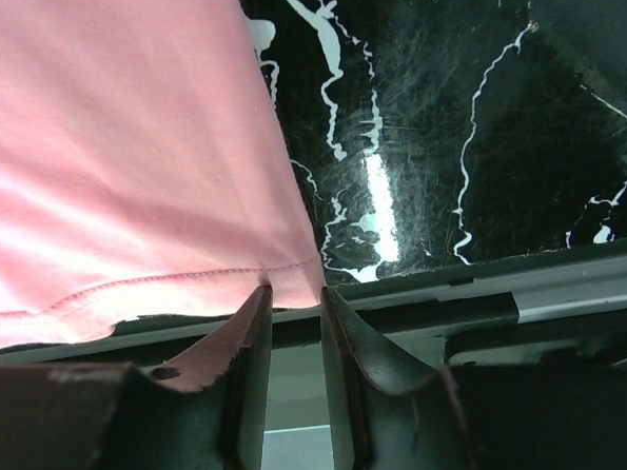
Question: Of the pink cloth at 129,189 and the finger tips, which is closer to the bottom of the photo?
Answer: the finger tips

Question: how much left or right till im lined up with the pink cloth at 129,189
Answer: 46 millimeters left

